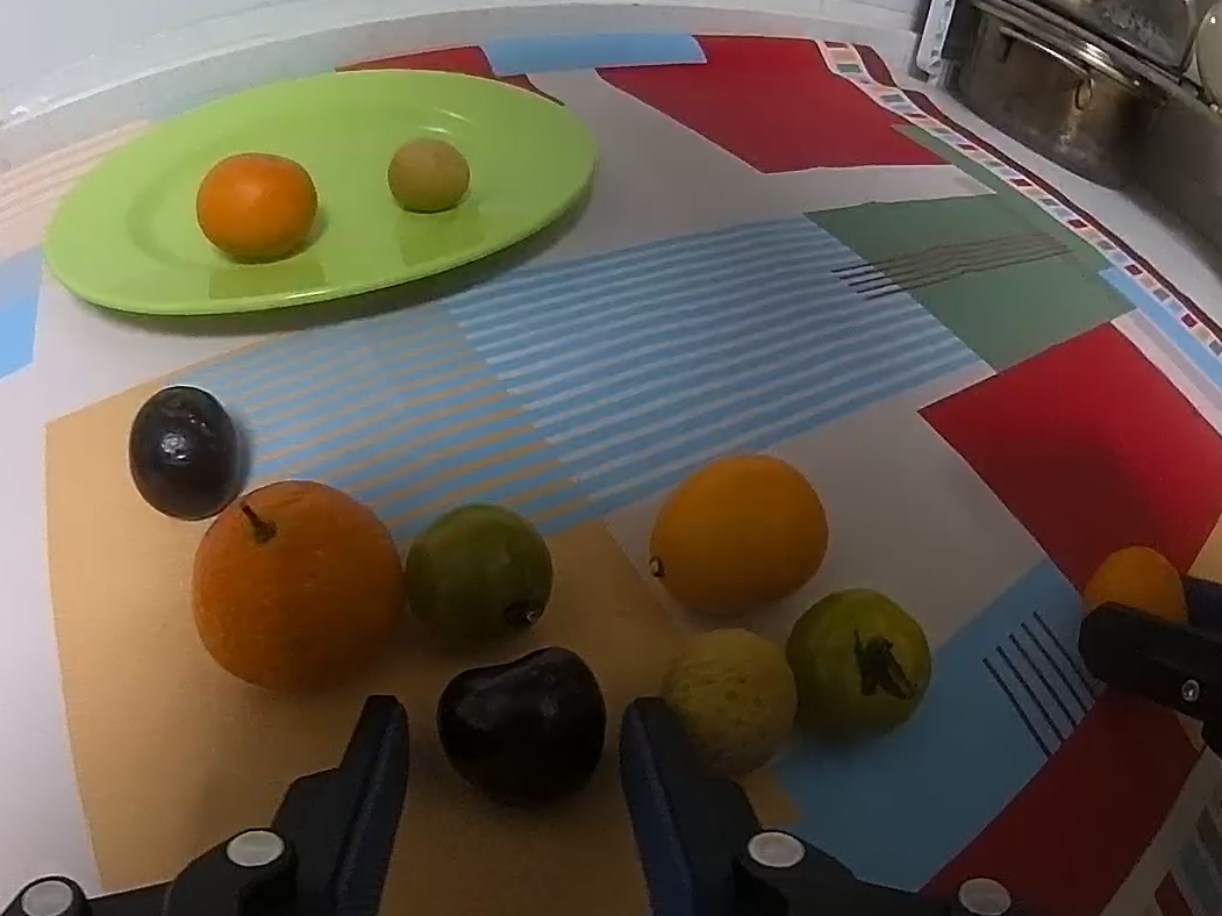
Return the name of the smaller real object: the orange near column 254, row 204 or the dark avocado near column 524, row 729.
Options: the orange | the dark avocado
the dark avocado
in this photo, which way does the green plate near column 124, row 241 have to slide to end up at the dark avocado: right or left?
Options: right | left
right
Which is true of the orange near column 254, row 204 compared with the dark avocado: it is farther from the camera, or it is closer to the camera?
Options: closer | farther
farther
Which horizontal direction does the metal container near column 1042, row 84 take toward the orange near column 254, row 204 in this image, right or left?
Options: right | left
left
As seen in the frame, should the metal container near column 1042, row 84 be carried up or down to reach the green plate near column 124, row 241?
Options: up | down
down
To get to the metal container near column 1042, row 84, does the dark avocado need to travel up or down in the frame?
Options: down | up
up
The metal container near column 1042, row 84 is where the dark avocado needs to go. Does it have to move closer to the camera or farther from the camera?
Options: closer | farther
farther
